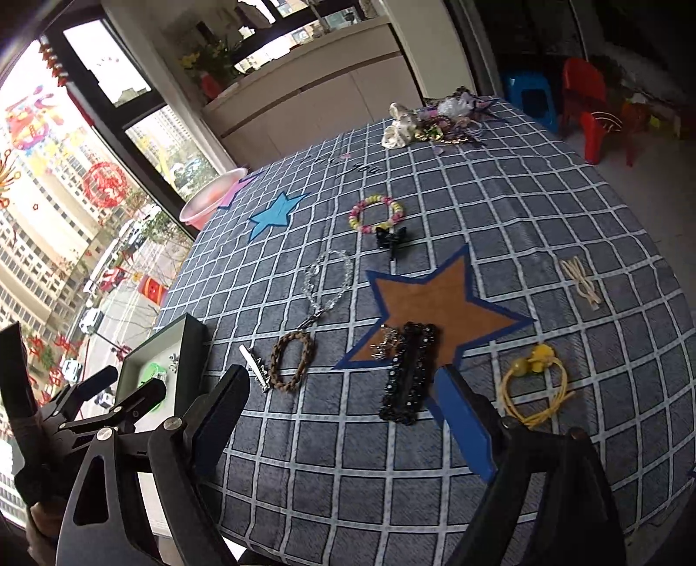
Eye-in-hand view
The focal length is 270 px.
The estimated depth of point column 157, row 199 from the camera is 1074 millimetres.
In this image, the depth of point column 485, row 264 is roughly 215 millimetres.
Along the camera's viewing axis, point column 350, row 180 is 400 millimetres out.
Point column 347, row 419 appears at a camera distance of 192 millimetres.
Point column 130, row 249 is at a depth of 928 millimetres.
